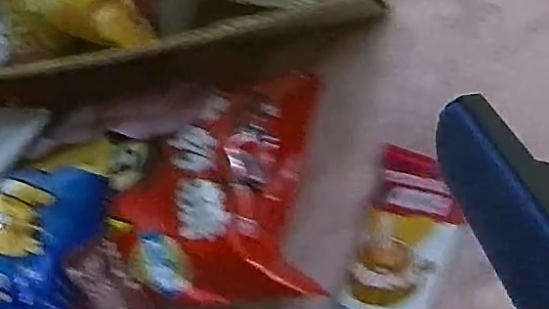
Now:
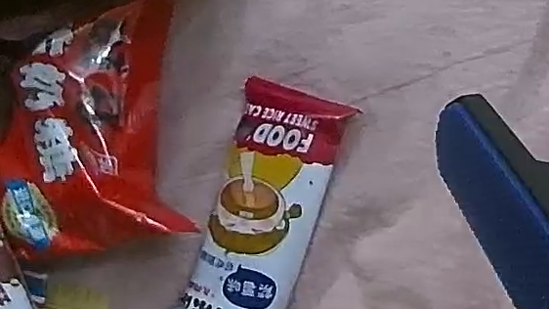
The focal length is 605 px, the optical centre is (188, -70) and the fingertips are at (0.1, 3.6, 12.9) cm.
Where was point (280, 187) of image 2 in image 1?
[414, 245]
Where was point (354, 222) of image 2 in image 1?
[477, 275]
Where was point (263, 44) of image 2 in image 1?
[397, 114]
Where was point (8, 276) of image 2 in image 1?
out of view
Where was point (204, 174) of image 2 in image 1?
[338, 233]
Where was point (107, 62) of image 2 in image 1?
[256, 131]
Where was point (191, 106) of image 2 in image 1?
[328, 170]
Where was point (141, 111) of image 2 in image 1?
[283, 178]
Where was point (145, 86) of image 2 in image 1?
[290, 155]
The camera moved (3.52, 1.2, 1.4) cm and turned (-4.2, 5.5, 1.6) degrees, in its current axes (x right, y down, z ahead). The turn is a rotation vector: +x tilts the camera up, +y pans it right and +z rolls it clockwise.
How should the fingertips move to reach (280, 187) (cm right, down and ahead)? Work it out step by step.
Match in image 1: (414, 245)
Lens distortion: too large to triangulate
Estimated depth ≈ 18.0 cm
Right of the camera ≈ 2.9 cm
Down from the camera ≈ 8.2 cm
From the fingertips = (right, down, depth) - fingertips = (2.9, 8.2, 18.0) - (0.1, 3.6, 12.9) = (2.8, 4.6, 5.1) cm
Between the fingers? no
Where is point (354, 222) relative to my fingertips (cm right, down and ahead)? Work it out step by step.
Match in image 1: (477, 275)
Lens distortion: too large to triangulate
Estimated depth ≈ 17.7 cm
Right of the camera ≈ 5.4 cm
Down from the camera ≈ 9.6 cm
From the fingertips = (right, down, depth) - fingertips = (5.4, 9.6, 17.7) - (0.1, 3.6, 12.9) = (5.3, 6.0, 4.8) cm
Between the fingers? no
